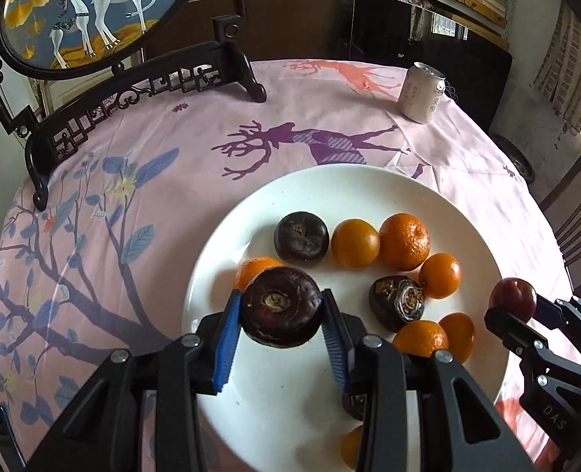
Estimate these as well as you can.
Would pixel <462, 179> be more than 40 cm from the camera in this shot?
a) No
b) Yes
a
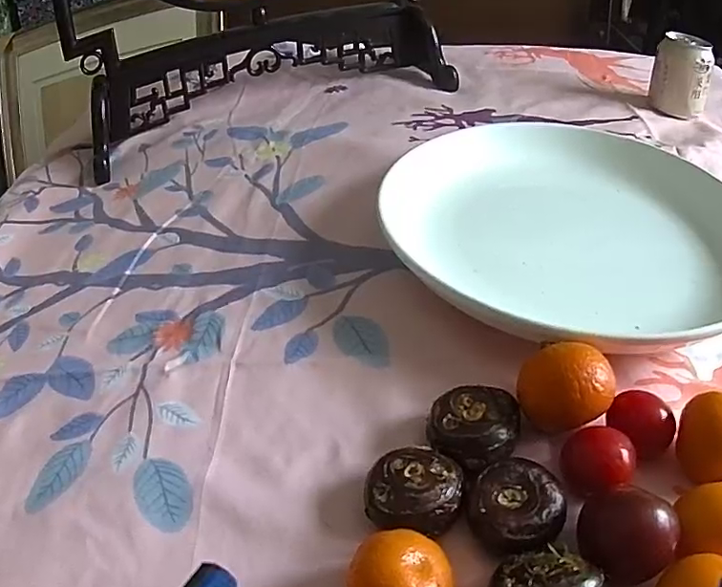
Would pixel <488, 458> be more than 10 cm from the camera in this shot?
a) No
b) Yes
b
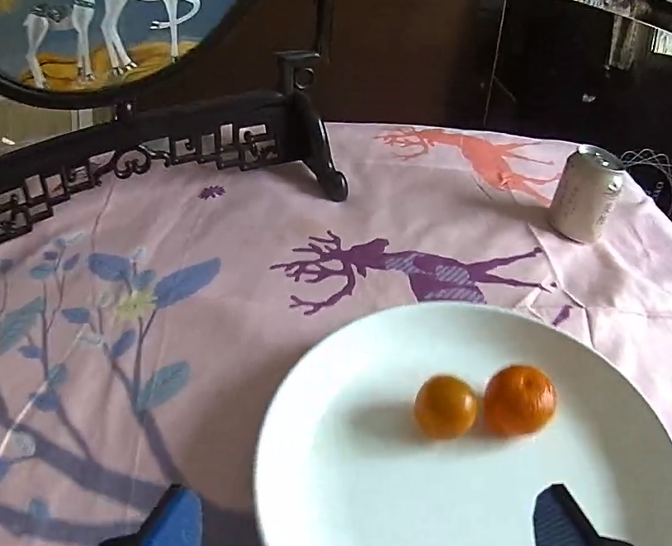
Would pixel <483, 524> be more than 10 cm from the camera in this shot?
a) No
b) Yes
b
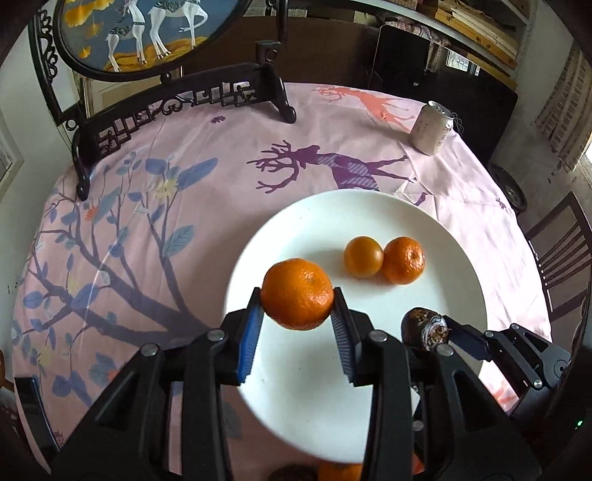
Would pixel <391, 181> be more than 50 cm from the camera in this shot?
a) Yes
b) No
b
